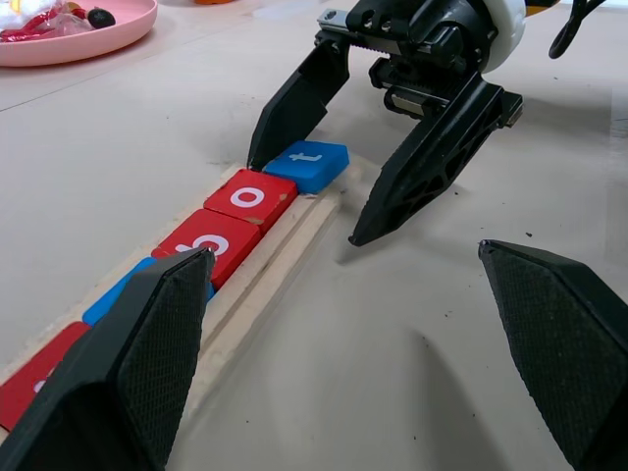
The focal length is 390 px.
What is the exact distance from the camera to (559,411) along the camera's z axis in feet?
0.233

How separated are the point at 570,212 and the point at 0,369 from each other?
0.757ft

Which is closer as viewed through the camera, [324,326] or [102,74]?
[324,326]

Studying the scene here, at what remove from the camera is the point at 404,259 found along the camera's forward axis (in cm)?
15.6

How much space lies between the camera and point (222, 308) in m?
0.136

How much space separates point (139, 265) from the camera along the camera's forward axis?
14.0 cm

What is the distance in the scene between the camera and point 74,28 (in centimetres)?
36.9

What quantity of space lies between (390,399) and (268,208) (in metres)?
0.088

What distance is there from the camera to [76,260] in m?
0.158

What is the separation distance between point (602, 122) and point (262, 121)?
216 millimetres

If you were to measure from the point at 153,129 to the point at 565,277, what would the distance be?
23.9 cm

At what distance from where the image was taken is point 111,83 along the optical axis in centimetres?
30.3

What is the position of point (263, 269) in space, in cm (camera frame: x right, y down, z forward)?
(-2.0, 1.3, 15.0)

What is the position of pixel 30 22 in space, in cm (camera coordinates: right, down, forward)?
(-25.3, -19.0, 34.3)

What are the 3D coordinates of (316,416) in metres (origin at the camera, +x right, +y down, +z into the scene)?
(0.001, 0.052, 0.110)

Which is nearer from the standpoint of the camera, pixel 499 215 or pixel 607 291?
pixel 607 291

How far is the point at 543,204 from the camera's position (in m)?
0.181

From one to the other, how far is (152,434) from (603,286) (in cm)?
8.4

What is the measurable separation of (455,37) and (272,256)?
110 millimetres

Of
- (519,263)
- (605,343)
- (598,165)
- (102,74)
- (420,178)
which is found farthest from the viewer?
(102,74)

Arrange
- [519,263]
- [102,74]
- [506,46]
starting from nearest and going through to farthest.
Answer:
[519,263] < [506,46] < [102,74]

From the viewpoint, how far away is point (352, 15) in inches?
6.71

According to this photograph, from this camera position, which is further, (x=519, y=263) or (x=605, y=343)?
(x=519, y=263)
